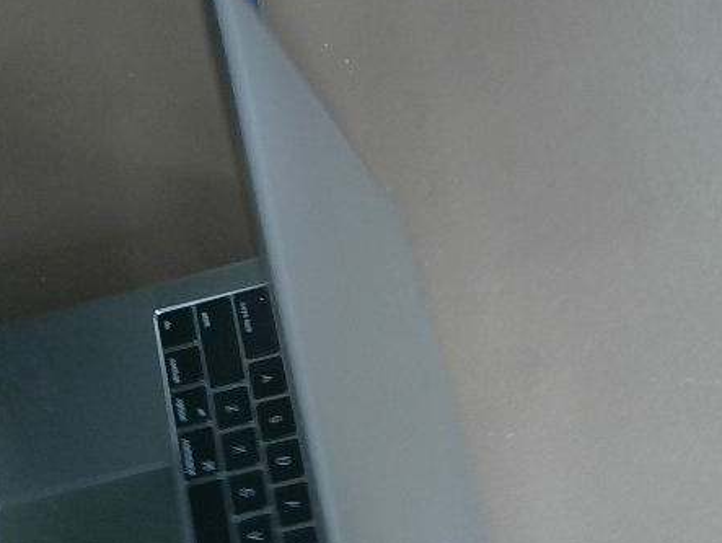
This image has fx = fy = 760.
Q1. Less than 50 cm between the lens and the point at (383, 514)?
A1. Yes.

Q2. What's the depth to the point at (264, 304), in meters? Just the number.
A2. 0.355

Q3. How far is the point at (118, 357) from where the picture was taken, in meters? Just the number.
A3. 0.357

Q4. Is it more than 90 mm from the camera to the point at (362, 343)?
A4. Yes.

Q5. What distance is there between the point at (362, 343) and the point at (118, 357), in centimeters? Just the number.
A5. 18.5

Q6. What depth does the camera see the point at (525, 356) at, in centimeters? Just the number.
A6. 34.5

